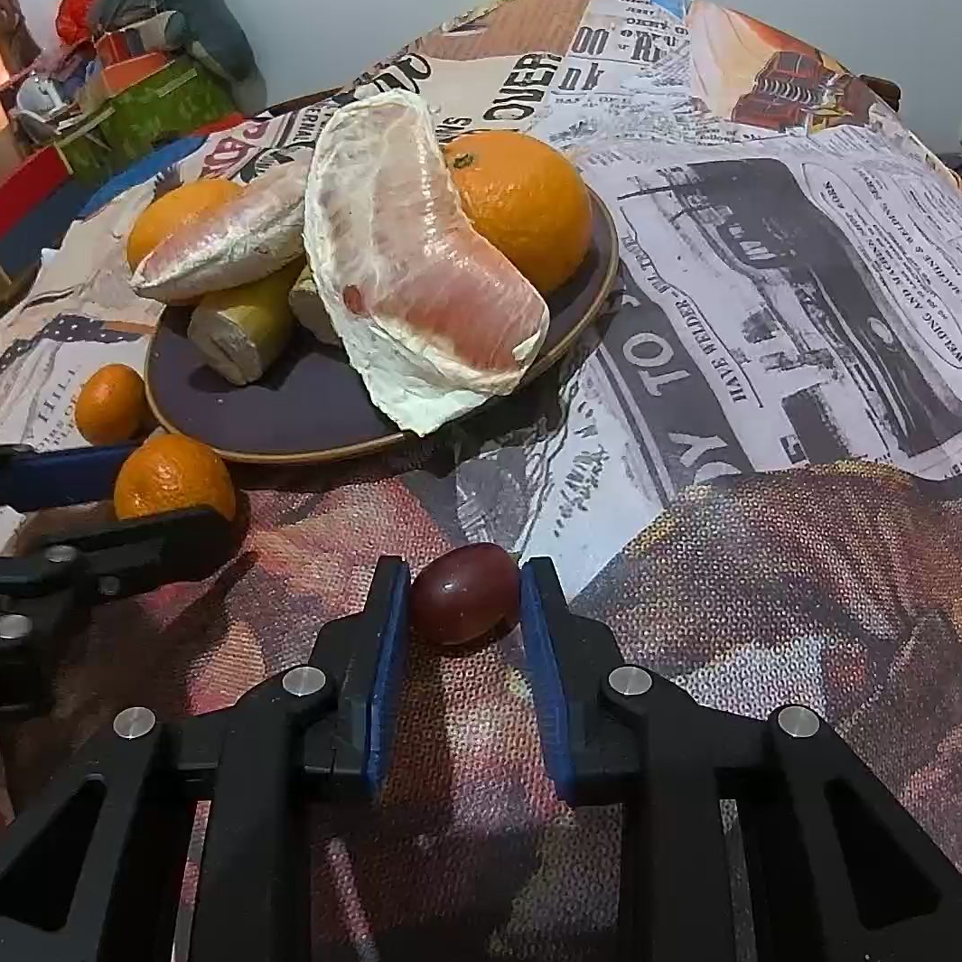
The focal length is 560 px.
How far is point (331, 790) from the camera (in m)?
0.06
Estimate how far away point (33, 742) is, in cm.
11.4
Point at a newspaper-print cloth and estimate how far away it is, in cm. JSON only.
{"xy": [792, 276], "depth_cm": 17.8}
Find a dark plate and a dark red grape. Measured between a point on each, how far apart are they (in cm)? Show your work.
Dark plate: pixel (295, 407), depth ≈ 18.5 cm
Dark red grape: pixel (464, 594), depth ≈ 11.5 cm
Difference across the image ≈ 7.2 cm
Depth difference = 18.5 - 11.5 = 7.0 cm
Total distance = √(difference across the image² + depth difference²) = √(7.2² + 7.0²) = 10.0 cm
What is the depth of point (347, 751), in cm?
6.7
